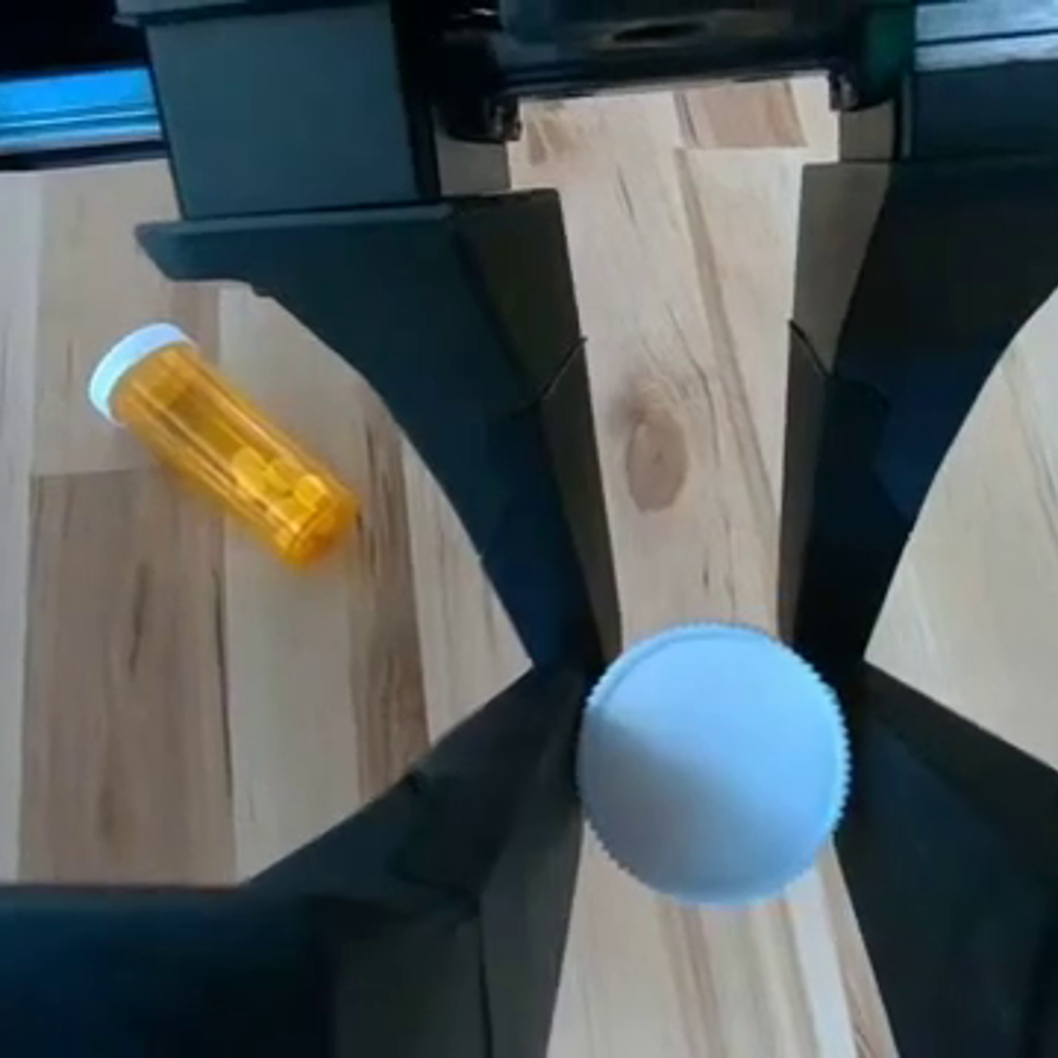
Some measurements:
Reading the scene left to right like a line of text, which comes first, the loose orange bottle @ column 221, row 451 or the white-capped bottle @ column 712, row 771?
The loose orange bottle
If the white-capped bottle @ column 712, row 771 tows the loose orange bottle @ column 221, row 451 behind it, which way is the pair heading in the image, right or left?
Right
